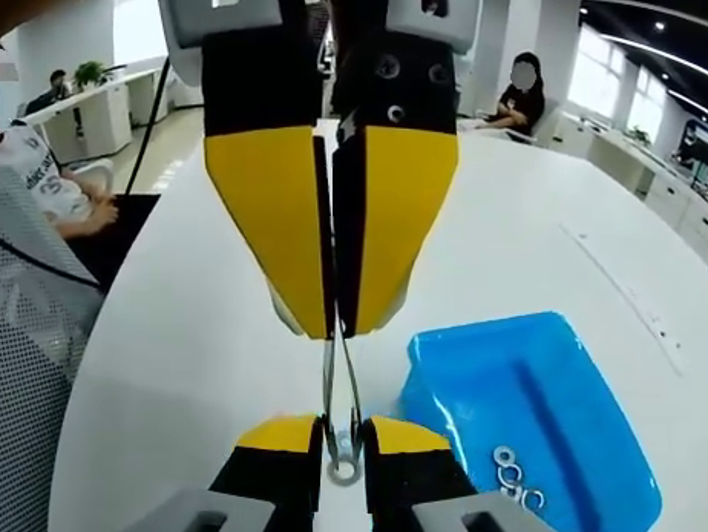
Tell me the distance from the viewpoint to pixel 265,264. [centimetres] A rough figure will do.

Pixel 265,264 has a depth from the camera of 6 centimetres.

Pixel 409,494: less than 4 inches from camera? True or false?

True.

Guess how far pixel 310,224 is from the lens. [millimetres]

Pixel 310,224 lies at roughly 63 millimetres from the camera.

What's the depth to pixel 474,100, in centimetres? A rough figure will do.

The distance between the lens and pixel 474,100 is 386 centimetres.

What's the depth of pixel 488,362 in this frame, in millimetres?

Seen from the camera, pixel 488,362 lies at a depth of 208 millimetres.

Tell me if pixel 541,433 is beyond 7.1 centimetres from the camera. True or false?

True.

